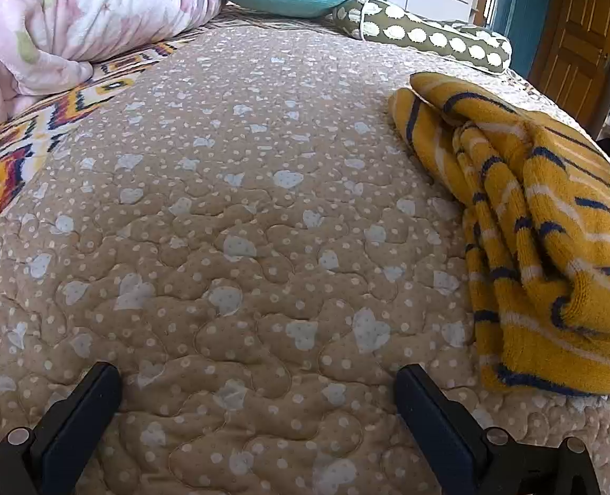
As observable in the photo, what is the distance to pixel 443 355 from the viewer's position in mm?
117

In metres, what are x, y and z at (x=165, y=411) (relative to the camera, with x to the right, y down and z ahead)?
(-0.043, 0.051, 0.085)

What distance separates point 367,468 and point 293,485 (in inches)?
0.94

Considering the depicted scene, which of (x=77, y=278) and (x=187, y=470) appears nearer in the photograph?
(x=187, y=470)

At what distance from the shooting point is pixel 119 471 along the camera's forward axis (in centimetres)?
6.7

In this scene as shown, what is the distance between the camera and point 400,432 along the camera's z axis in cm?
9.3

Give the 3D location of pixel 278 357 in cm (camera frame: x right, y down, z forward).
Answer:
(-0.9, 3.8, 10.7)

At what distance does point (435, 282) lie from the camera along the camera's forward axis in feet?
0.466

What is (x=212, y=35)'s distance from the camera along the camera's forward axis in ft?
1.503

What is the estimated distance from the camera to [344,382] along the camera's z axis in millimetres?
104

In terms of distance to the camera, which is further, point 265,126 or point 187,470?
point 265,126

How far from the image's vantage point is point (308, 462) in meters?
0.083

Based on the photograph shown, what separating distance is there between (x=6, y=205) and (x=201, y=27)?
642 millimetres

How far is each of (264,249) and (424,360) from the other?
0.081 m

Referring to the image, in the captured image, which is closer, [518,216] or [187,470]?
[187,470]

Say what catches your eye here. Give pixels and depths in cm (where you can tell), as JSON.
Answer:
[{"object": "bed cover", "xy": [240, 246], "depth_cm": 13.8}, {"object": "yellow striped garment", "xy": [579, 256]}]

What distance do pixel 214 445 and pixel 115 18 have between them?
485mm

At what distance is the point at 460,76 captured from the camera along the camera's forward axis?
1.498ft
